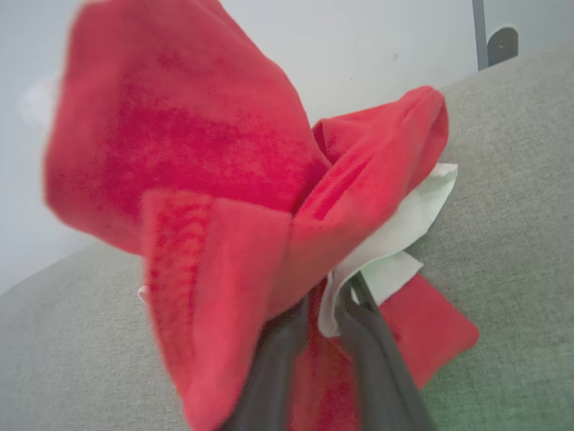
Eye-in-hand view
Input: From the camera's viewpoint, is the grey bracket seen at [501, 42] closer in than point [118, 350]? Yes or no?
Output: No.
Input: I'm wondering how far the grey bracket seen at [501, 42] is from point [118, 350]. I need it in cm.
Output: 59.5
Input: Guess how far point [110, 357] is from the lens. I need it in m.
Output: 0.236
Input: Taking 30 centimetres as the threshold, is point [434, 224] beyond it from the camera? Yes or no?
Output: No.
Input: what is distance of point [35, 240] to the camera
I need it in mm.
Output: 717
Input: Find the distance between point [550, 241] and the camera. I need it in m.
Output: 0.115
